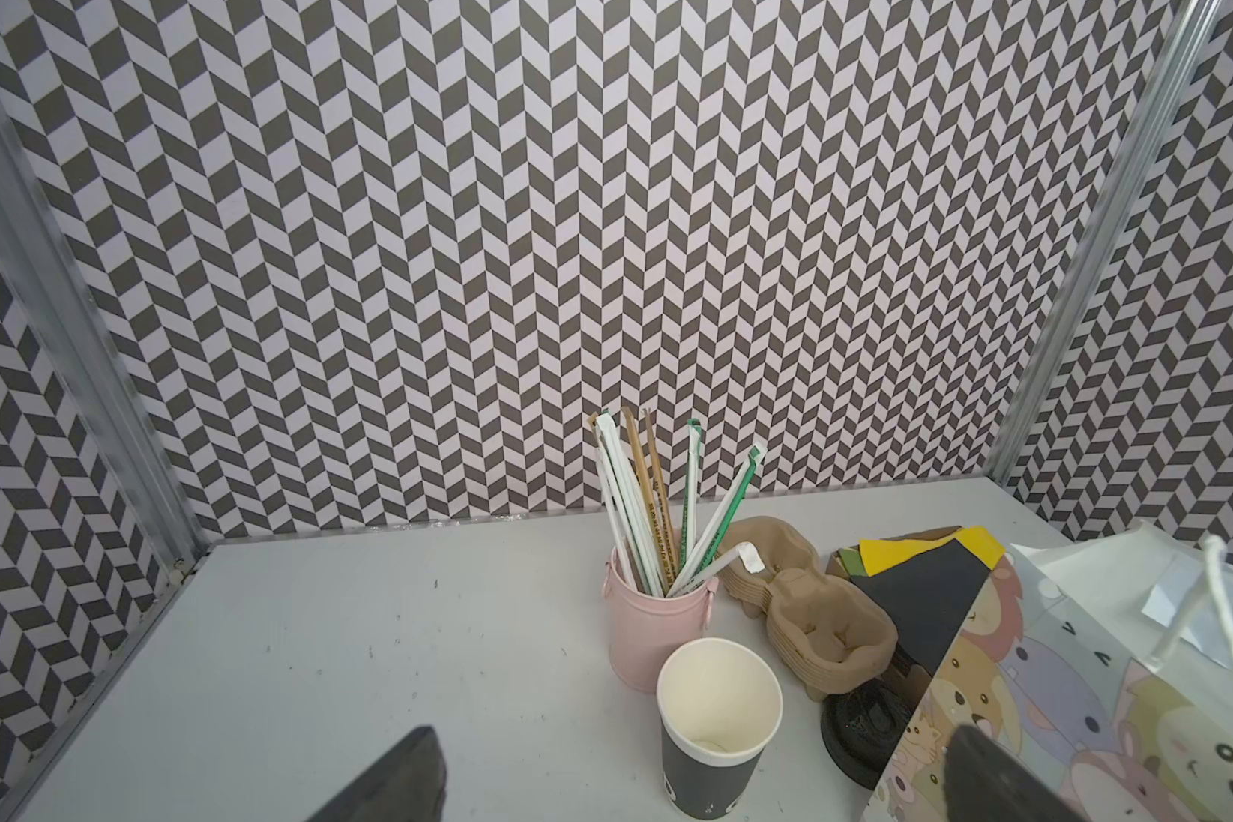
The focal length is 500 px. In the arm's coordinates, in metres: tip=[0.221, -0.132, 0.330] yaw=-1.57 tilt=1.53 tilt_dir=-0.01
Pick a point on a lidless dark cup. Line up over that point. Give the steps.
Lidless dark cup: at (714, 722)
Where the gripper would land: below the picture
Error right in the picture ~ 0.057 m
Error up in the picture ~ 0.200 m
Picture right, in the arm's axes = (cos(yaw), sin(yaw)) = (cos(-1.57), sin(-1.57)) = (0.001, -1.000)
Picture up, in the arm's axes = (-sin(yaw), cos(yaw)) = (1.000, 0.001)
Move = error right * picture right + error up * picture up = 0.057 * (0.001, -1.000) + 0.200 * (1.000, 0.001) = (0.200, -0.057) m
Goal = tip + move = (0.221, -0.132) + (0.200, -0.057) = (0.421, -0.189) m
Length of the move = sqrt(0.200**2 + (-0.057)**2) = 0.208 m
Lined up before moving (within 0.02 m)? 0.208 >= 0.02, so no
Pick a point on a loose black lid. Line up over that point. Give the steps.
Loose black lid: at (863, 724)
Where the gripper would land: below the picture
Error right in the picture ~ 0.194 m
Error up in the picture ~ 0.224 m
Picture right, in the arm's axes = (cos(yaw), sin(yaw)) = (cos(-1.57), sin(-1.57)) = (0.001, -1.000)
Picture up, in the arm's axes = (-sin(yaw), cos(yaw)) = (1.000, 0.001)
Move = error right * picture right + error up * picture up = 0.194 * (0.001, -1.000) + 0.224 * (1.000, 0.001) = (0.224, -0.194) m
Goal = tip + move = (0.221, -0.132) + (0.224, -0.194) = (0.445, -0.326) m
Length of the move = sqrt(0.224**2 + (-0.194)**2) = 0.296 m
Lined up before moving (within 0.02 m)? 0.296 >= 0.02, so no
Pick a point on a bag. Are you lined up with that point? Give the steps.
Bag: at (1076, 712)
Where the gripper would land: below the picture
Error right in the picture ~ 0.187 m
Error up in the picture ~ 0.085 m
Picture right, in the arm's axes = (cos(yaw), sin(yaw)) = (cos(-1.57), sin(-1.57)) = (0.001, -1.000)
Picture up, in the arm's axes = (-sin(yaw), cos(yaw)) = (1.000, 0.001)
Move = error right * picture right + error up * picture up = 0.187 * (0.001, -1.000) + 0.085 * (1.000, 0.001) = (0.085, -0.187) m
Goal = tip + move = (0.221, -0.132) + (0.085, -0.187) = (0.306, -0.319) m
Length of the move = sqrt(0.085**2 + (-0.187)**2) = 0.205 m
Lined up (within 0.02 m)? 0.205 >= 0.02, so no
